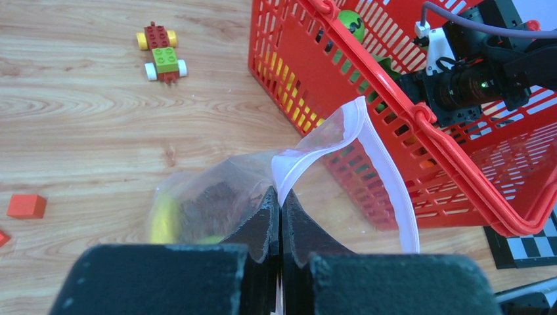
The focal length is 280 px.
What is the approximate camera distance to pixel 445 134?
26.3 centimetres

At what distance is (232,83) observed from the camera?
508 mm

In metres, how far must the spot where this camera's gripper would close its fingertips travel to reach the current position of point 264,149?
0.331

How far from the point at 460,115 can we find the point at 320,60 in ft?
0.846

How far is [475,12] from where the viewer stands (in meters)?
0.334

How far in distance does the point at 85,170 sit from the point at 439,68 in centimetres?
53.6

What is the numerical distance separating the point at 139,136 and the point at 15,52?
0.220m

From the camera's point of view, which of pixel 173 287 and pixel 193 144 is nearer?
pixel 173 287

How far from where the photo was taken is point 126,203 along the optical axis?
38.4 cm

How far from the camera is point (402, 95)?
278 millimetres

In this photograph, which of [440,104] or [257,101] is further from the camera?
[257,101]

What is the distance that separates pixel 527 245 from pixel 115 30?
830 millimetres

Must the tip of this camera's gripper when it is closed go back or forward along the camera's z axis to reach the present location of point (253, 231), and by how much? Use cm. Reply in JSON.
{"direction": "back", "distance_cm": 6.1}

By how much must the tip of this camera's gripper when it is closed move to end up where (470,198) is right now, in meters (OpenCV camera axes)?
(0.181, 0.019, 0.120)

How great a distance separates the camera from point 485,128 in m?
0.505

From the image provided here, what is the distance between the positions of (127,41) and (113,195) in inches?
10.64

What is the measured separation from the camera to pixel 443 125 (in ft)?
1.464

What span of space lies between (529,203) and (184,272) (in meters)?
0.365

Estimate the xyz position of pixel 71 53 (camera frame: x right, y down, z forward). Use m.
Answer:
(-0.333, -0.168, 0.441)

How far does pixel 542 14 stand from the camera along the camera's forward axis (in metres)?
0.681

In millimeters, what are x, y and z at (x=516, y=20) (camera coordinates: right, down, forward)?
(269, -162, 324)

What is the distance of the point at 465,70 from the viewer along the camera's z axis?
37.1 centimetres

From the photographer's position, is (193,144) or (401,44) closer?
(193,144)

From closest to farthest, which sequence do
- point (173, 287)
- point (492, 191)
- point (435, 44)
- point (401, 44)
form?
point (173, 287)
point (492, 191)
point (435, 44)
point (401, 44)

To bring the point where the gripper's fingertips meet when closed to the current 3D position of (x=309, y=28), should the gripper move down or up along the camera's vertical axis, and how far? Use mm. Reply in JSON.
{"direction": "up", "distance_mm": 187}

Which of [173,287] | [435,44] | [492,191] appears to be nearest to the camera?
[173,287]

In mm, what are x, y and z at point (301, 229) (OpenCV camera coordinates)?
(6, 22, 91)
